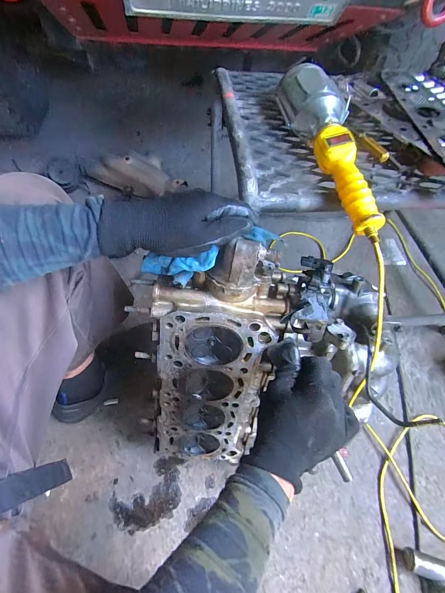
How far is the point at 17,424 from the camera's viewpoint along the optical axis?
0.368 meters

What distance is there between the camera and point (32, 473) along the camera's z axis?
1.241 feet

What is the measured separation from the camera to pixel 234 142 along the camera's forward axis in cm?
42.7

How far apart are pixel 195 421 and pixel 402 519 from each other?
47.9 centimetres

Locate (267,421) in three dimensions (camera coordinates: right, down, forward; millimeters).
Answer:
(48, 135, 333)

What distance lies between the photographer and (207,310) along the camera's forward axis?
1.208ft

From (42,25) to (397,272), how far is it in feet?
4.127

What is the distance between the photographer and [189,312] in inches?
14.50

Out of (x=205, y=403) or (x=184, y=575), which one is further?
(x=205, y=403)

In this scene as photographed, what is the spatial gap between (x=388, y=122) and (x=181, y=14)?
41.2cm

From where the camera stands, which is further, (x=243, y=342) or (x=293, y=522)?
(x=293, y=522)

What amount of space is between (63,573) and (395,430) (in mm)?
692

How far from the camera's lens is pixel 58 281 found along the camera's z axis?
368mm

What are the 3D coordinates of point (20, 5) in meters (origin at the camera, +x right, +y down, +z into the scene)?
(-0.514, -0.741, 0.730)

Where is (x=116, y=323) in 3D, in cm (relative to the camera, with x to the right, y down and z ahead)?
(-22.2, 5.5, 63.0)

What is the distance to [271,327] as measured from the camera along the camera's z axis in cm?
38.5

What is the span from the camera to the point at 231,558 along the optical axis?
25.7 cm

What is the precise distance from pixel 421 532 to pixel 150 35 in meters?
1.288

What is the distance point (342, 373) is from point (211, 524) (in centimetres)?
24.8

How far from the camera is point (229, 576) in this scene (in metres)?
0.248

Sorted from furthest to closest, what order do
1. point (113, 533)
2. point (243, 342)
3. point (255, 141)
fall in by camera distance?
point (113, 533) > point (255, 141) > point (243, 342)

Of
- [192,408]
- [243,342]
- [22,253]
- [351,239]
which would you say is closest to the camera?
[22,253]
